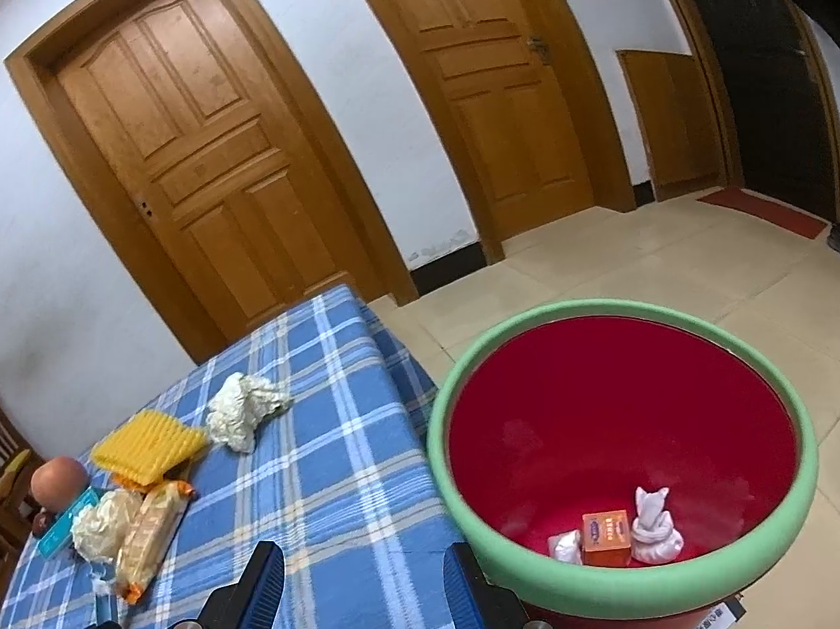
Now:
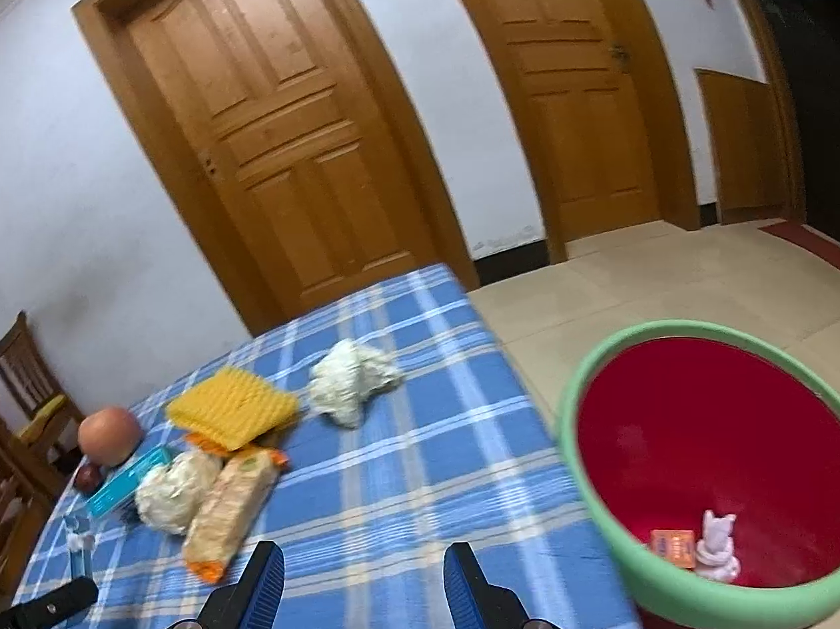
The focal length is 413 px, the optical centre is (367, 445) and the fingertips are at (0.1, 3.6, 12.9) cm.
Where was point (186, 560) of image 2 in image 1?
[115, 587]
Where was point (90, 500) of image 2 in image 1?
[40, 542]
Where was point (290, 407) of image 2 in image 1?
[197, 441]
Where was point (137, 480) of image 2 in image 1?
[72, 520]
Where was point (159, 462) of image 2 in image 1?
[89, 502]
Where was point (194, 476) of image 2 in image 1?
[117, 512]
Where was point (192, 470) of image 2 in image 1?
[115, 507]
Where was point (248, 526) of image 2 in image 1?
[164, 551]
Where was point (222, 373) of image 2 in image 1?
[140, 416]
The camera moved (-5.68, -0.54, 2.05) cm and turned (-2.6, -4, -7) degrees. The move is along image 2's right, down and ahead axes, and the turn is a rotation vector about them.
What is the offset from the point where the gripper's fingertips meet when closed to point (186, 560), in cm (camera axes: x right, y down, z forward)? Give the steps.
Same point in image 1: (115, 587)
Lens distortion: too large to triangulate
Depth by eye ≈ 23.7 cm
Right of the camera ≈ -11.5 cm
Down from the camera ≈ 7.3 cm
Offset = (right, down, depth) - fingertips = (-11.5, 7.3, 23.7) - (0.1, 3.6, 12.9) = (-11.6, 3.7, 10.8) cm
Is that point where the fingertips would close? no
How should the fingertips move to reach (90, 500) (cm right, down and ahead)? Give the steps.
Same point in image 1: (40, 542)
Lens distortion: too large to triangulate
Depth by eye ≈ 27.8 cm
Right of the camera ≈ -22.4 cm
Down from the camera ≈ 4.4 cm
Offset = (right, down, depth) - fingertips = (-22.4, 4.4, 27.8) - (0.1, 3.6, 12.9) = (-22.5, 0.8, 14.9) cm
Is that point where the fingertips would close? no
